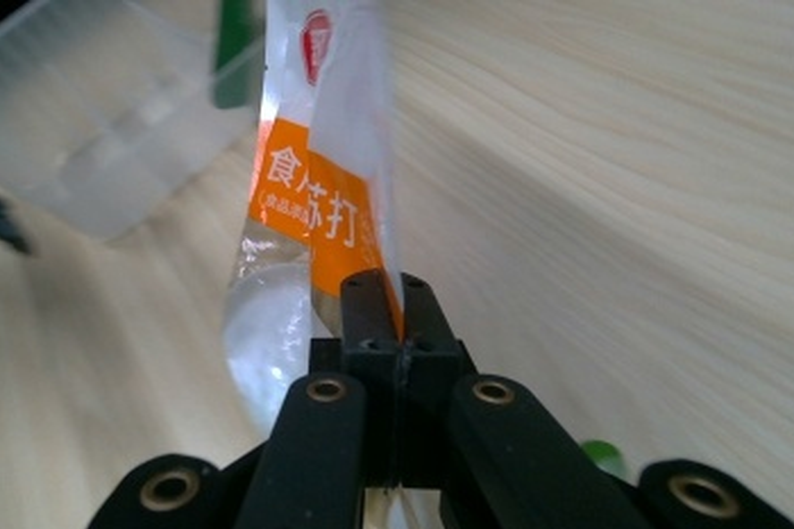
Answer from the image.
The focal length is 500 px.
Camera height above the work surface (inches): 8.2
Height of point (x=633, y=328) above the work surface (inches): 0.0
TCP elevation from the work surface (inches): 4.4
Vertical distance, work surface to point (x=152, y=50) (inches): 1.1
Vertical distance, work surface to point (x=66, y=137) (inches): 0.7
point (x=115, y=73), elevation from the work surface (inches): 1.3
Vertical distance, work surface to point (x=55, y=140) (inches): 0.9
